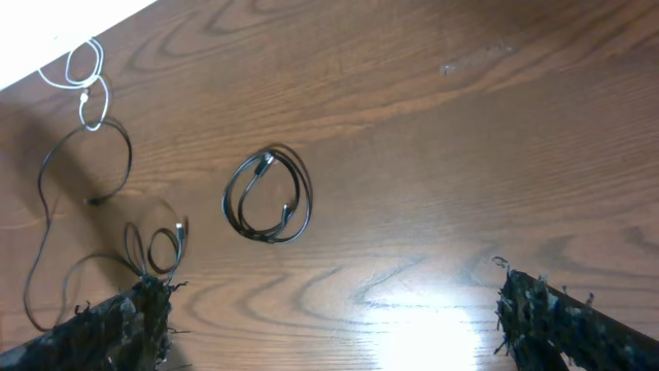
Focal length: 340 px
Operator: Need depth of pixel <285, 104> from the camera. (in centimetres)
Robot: 50.4 centimetres
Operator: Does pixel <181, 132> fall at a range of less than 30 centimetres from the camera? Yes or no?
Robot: no
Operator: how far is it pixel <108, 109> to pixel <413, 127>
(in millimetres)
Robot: 598 millimetres
